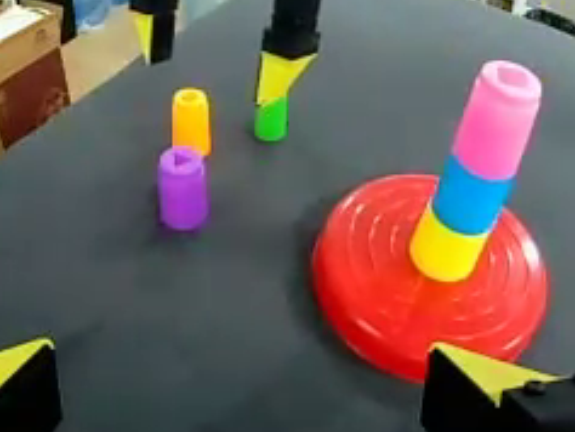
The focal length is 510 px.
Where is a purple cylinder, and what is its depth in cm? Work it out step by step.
Position in the image: (183, 168)
Edges: (183, 146), (183, 229)
Span in the image = 229 - 146 = 83 px
Actual span ≈ 6.2 cm
Distance from the camera = focal length * actual span / span in the image = 510 * 6.2 / 83 = 38.1 cm
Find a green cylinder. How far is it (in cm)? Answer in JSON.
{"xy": [268, 117], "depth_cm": 45.3}
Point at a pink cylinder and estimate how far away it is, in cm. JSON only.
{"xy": [496, 129], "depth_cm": 25.4}
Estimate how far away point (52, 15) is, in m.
1.411
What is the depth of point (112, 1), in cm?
230.2
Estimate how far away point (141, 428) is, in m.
0.259
